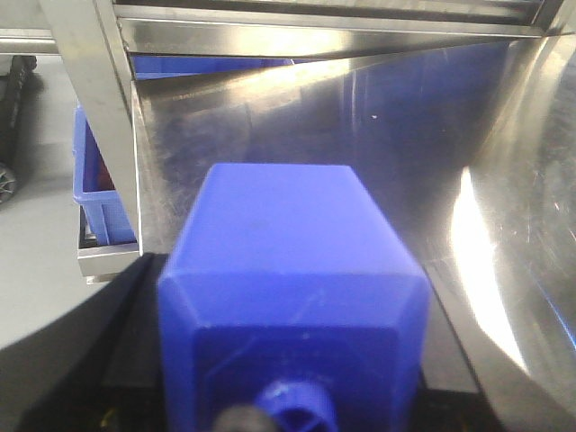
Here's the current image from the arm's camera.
(1) Could you estimate how far the blue crate at (98, 199) is from the camera?
Solution: 84.9 centimeters.
(2) Which is nearer to the camera, would you say: the point at (60, 248) or the steel post at (98, 118)?
Solution: The steel post at (98, 118).
(3) how far the blue crate at (98, 199) from the steel post at (98, 118)
Solution: 37.7 centimeters.
(4) Check: the point at (336, 363) nearer than 4 centimeters to camera? True or false?
Solution: False.
